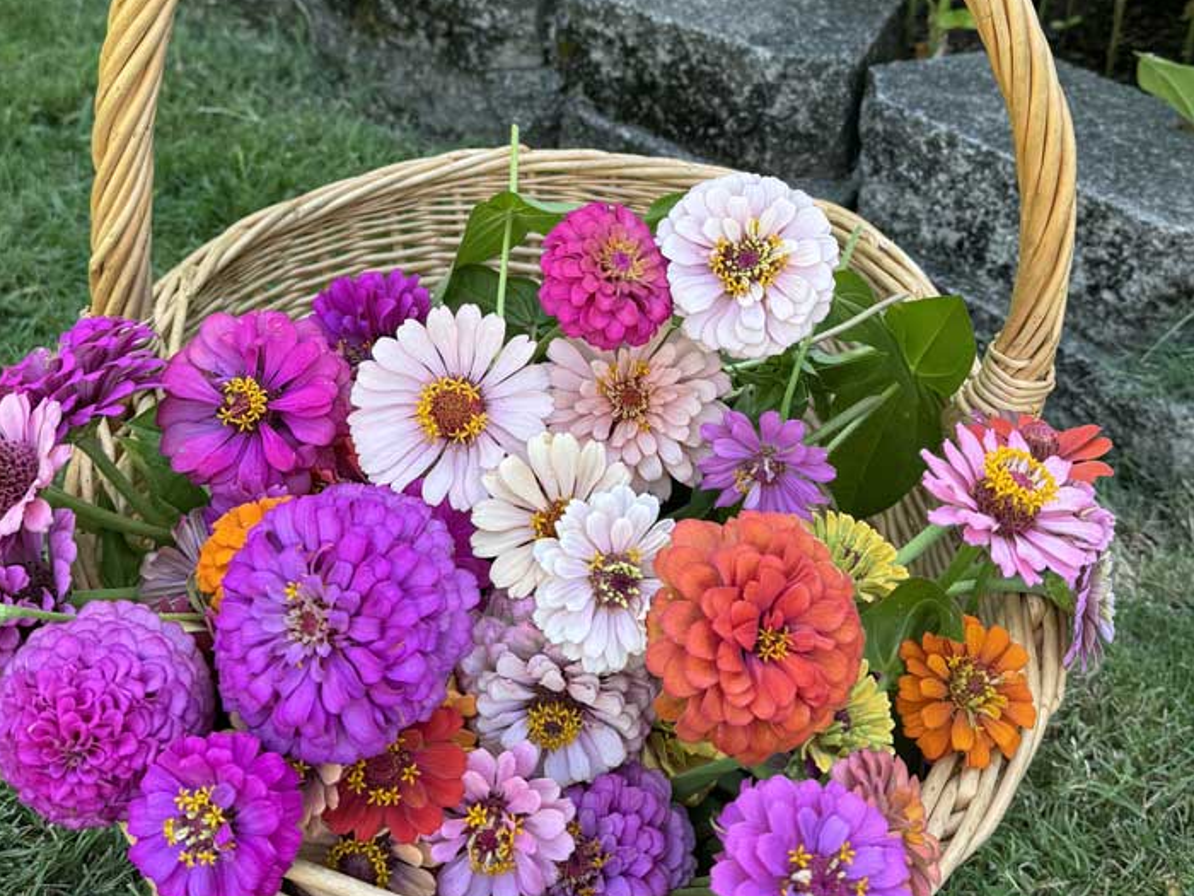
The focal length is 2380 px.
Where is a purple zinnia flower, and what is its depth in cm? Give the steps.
Pixel: (341, 623)
Endpoints: (273, 746), (410, 499)
Size in the image = √((410 - 273)² + (746 - 499)²) = 282 px
True size ≈ 8.7 cm
Distance from the camera = focal length · true size / size in the image = 2380 · 8.7 / 282 = 73.4 cm
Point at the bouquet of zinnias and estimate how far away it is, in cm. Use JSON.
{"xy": [519, 577], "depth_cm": 79.2}
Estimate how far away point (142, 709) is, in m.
0.73
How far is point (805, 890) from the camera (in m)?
0.69
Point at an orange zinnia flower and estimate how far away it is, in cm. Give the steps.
Pixel: (751, 635)
Endpoints: (742, 512), (759, 762)
Size in the image = √((759 - 742)² + (762 - 512)²) = 251 px
True size ≈ 7.6 cm
Distance from the camera = focal length · true size / size in the image = 2380 · 7.6 / 251 = 72.1 cm
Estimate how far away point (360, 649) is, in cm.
72.3
